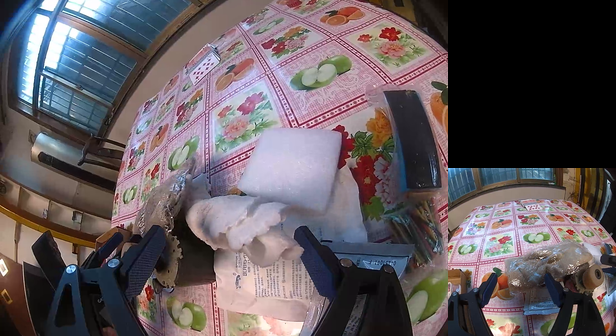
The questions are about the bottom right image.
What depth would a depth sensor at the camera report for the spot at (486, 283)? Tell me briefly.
The distance from the camera to the spot at (486, 283) is 0.077 metres.
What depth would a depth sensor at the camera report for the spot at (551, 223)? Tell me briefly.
The distance from the camera to the spot at (551, 223) is 0.310 metres.
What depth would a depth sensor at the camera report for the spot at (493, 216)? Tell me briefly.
The distance from the camera to the spot at (493, 216) is 0.347 metres.
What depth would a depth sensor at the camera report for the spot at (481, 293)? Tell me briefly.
The distance from the camera to the spot at (481, 293) is 0.061 metres.
